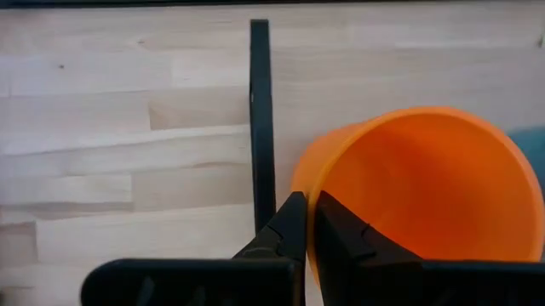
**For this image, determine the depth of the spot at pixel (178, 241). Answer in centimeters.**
31.8 cm

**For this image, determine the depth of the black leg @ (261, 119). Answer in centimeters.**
15.2 cm

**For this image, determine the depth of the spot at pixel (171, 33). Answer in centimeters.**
31.6 cm

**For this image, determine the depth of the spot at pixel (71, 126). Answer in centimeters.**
30.6 cm

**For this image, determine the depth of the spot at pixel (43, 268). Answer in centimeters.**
30.5 cm

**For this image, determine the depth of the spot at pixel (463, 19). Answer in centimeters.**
34.5 cm

